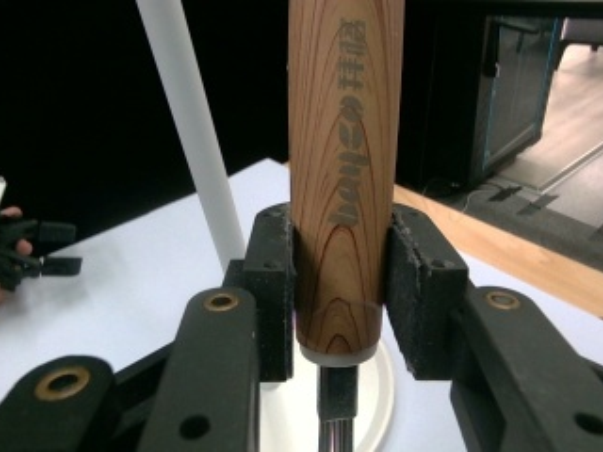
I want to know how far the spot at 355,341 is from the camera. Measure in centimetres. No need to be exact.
10 centimetres.
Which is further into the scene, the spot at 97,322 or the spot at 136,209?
The spot at 136,209.
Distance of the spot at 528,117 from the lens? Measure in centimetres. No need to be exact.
190 centimetres.
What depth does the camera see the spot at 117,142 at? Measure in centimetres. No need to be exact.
112 centimetres.
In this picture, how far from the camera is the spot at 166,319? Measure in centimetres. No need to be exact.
45 centimetres.
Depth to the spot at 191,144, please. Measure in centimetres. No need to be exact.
22 centimetres.
